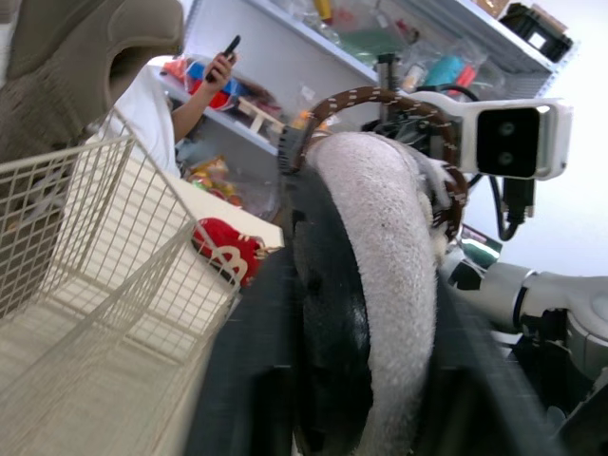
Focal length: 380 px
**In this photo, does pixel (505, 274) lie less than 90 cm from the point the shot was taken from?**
yep

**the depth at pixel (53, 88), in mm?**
207 mm

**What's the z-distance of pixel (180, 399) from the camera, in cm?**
34.8 cm

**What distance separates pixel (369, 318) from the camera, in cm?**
5.8 cm

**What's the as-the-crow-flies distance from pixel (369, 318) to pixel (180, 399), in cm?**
34.9 cm

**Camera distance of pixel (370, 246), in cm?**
6.2 cm

